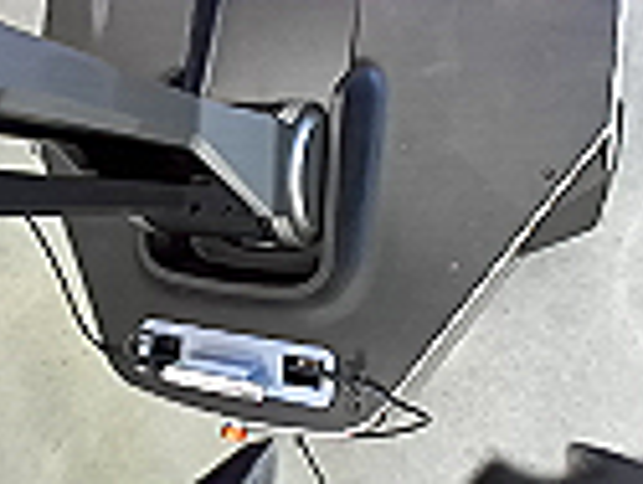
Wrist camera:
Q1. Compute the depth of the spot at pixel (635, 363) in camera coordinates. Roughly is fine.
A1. 61 cm

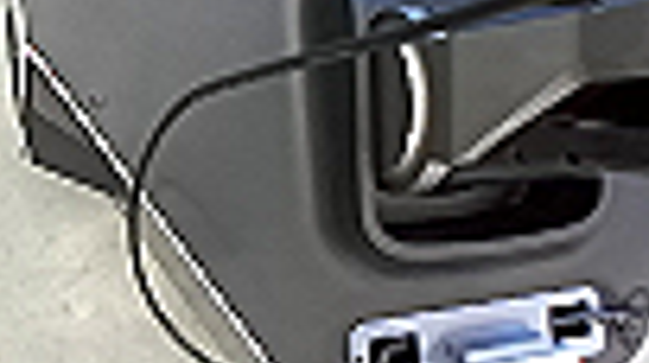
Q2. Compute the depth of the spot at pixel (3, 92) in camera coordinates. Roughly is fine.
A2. 61 cm

